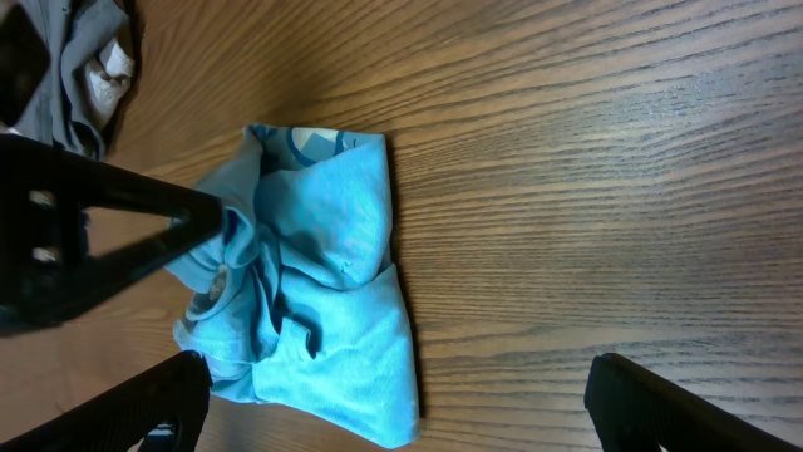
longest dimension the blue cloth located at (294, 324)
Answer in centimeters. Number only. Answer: 21
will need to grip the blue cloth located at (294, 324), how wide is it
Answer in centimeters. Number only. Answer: 13
